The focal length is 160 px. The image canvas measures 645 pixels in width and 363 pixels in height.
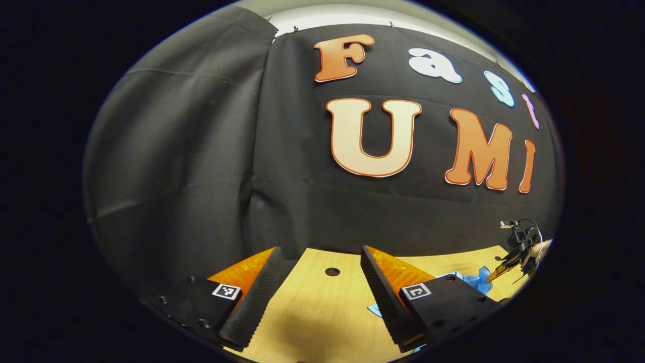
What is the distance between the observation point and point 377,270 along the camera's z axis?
98mm

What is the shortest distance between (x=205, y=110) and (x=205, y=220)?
378mm

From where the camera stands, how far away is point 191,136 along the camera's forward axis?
1.074 ft

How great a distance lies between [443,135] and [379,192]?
34.4 cm

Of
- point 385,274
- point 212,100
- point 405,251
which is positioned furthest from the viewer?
point 405,251

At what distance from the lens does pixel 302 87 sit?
561mm

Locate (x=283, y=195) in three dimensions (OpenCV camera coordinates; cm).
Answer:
(-14.6, 4.4, 59.9)

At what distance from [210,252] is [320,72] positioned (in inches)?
34.66

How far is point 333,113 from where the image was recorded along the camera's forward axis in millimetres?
555

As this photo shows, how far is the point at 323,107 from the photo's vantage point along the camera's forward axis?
0.56 m

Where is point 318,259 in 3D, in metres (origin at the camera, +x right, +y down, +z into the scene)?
(-0.016, 0.361, 0.624)

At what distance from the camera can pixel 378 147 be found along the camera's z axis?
0.53 meters

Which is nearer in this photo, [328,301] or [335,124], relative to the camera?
[328,301]

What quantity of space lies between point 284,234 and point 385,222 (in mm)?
415

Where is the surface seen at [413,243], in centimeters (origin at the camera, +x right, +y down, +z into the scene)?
(38.2, 27.7, 55.9)

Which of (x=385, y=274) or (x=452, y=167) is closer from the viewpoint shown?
(x=385, y=274)

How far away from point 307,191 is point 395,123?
1.482 feet

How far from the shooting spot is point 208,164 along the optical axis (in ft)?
1.26

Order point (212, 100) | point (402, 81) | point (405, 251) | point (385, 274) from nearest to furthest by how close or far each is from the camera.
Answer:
point (385, 274)
point (212, 100)
point (402, 81)
point (405, 251)

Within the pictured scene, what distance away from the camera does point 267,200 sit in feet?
1.93

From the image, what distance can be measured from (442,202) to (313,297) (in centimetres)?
58.9

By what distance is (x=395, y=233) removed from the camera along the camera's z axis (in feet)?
1.89
